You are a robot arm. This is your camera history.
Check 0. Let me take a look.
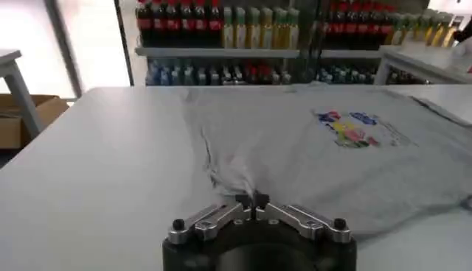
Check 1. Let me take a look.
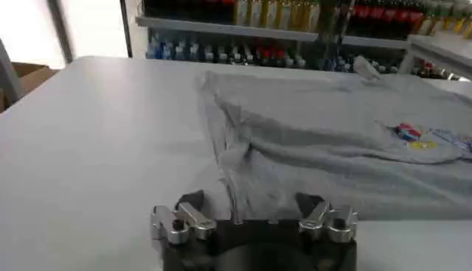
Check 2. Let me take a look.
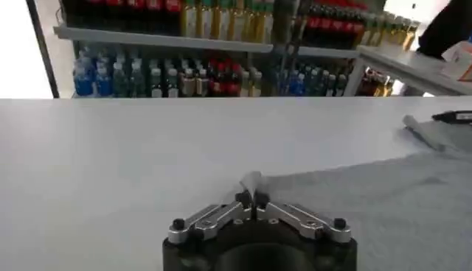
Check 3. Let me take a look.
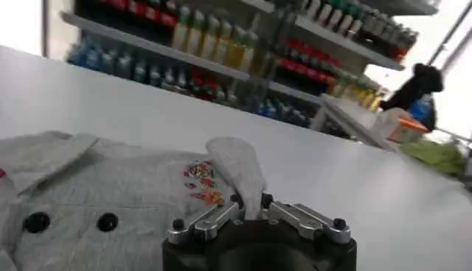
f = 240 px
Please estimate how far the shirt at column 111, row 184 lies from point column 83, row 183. Around 0.9 inches.
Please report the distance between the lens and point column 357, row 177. Around 20.2 inches.
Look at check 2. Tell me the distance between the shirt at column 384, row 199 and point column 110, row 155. Around 11.4 inches.
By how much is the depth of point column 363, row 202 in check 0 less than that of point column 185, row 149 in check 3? 2.3 inches.
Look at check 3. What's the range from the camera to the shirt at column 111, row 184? Around 9.3 inches.
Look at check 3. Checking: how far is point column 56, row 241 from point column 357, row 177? Around 20.2 inches.
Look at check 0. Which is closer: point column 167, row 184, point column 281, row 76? Point column 167, row 184.
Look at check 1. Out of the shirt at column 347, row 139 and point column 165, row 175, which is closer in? Point column 165, row 175.
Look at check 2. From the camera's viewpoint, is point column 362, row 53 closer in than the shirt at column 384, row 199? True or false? False.
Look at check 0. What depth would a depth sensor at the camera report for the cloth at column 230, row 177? Around 13.0 inches.
